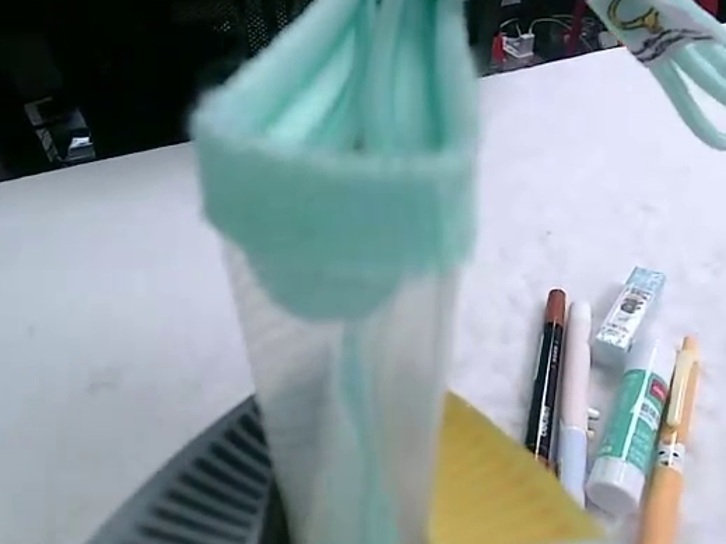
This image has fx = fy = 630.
The camera's distance to the brown pen at (547, 381) comes out to 29.2 centimetres.
In camera coordinates, the spot at (32, 382) has a depth of 32.0 centimetres.
Judging by eye, the white pen at (575, 395) is 28.4 centimetres from the camera.
In the real scene, the spot at (712, 256) and the brown pen at (547, 381) are separated by 13.2 centimetres, point to point.
The z-distance from the camera to the orange pencil at (667, 473) is 25.4 centimetres.
